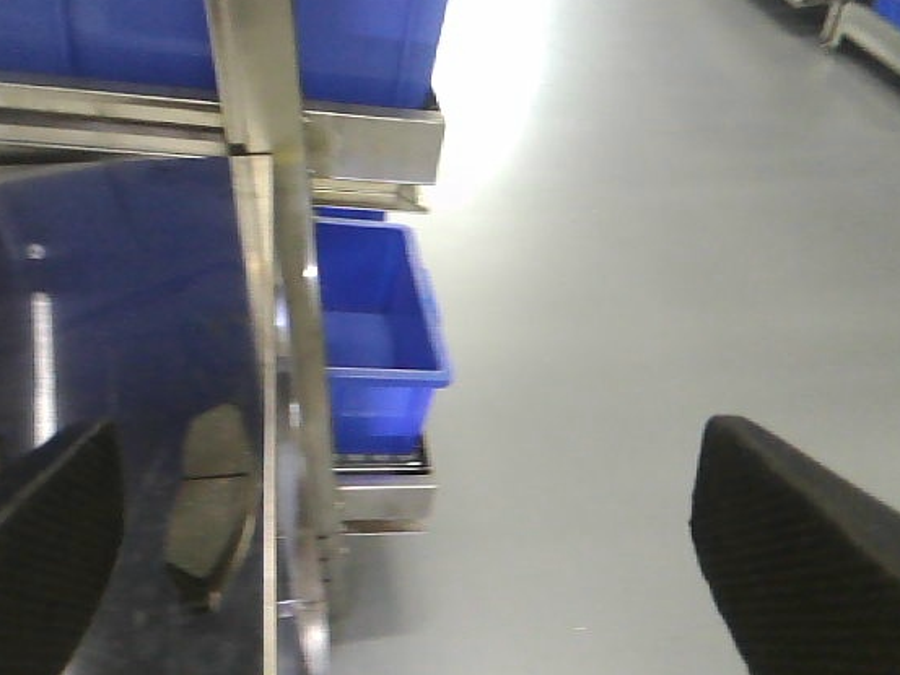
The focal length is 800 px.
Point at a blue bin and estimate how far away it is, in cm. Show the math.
Position in the image: (386, 353)
Edge pixels: (376, 223), (396, 455)
Apparent span = sqrt((396 - 376)^2 + (455 - 223)^2) = 233 px
True span: about 37.3 cm
Depth = focal length * true span / apparent span = 800 * 37.3 / 233 = 128.1 cm
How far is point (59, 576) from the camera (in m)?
0.10
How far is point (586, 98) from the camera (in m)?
2.52
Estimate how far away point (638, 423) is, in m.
1.50
